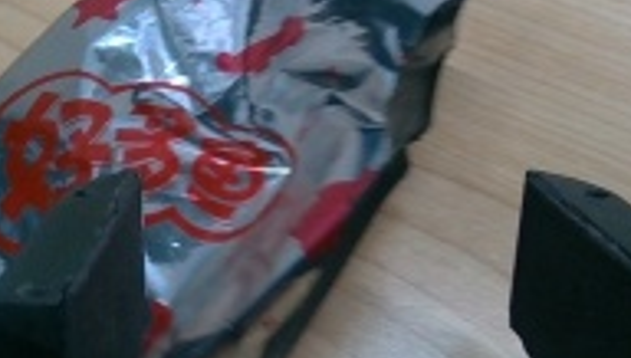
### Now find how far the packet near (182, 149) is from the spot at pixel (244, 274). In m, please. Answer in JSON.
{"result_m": 0.030}

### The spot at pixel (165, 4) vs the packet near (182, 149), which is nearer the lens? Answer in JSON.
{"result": "packet near (182, 149)"}

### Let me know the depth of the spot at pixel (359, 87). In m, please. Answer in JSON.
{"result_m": 0.129}

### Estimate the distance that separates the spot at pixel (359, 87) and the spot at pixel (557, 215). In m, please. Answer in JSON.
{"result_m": 0.050}

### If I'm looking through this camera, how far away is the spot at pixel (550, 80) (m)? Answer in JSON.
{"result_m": 0.161}

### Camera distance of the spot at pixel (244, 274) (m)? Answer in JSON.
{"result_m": 0.110}

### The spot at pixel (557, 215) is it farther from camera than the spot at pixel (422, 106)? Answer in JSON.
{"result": false}

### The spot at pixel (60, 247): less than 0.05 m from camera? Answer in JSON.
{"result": false}

